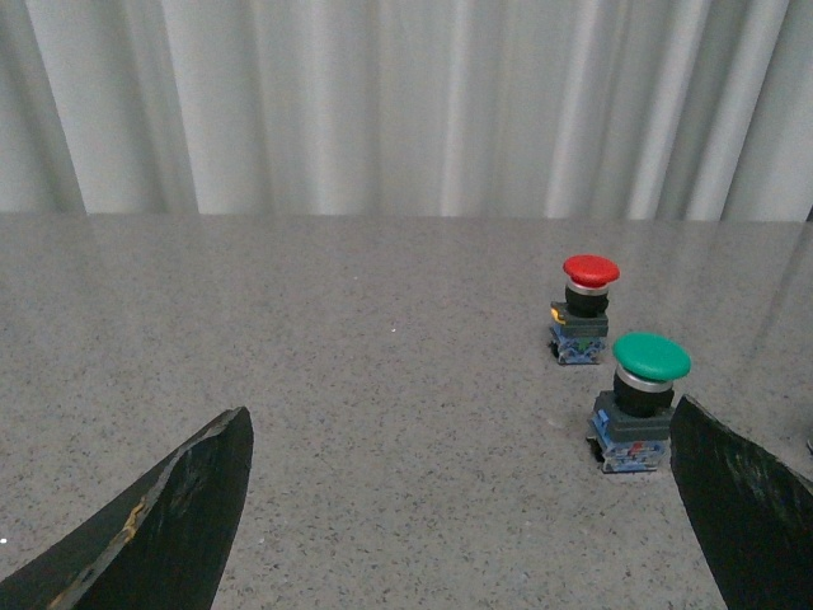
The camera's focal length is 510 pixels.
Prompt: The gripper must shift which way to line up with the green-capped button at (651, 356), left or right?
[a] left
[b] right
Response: [b] right

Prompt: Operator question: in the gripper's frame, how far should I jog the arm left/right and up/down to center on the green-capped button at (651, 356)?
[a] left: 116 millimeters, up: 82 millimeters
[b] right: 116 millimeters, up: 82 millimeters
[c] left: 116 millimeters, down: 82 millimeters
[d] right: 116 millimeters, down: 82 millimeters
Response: [d] right: 116 millimeters, down: 82 millimeters

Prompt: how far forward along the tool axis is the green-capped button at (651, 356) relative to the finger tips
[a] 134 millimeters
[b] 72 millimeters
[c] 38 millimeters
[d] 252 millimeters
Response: [a] 134 millimeters

